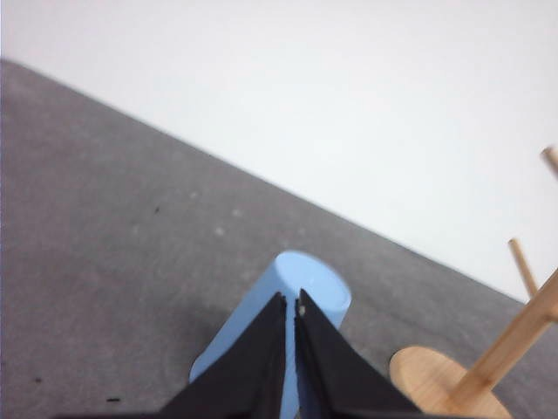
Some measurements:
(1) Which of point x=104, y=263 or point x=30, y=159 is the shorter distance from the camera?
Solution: point x=104, y=263
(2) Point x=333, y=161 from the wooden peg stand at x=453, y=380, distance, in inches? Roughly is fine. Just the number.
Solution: 17
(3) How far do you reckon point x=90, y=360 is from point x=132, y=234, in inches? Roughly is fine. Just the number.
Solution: 6
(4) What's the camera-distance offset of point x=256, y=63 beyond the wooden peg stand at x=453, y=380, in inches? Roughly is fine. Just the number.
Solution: 9
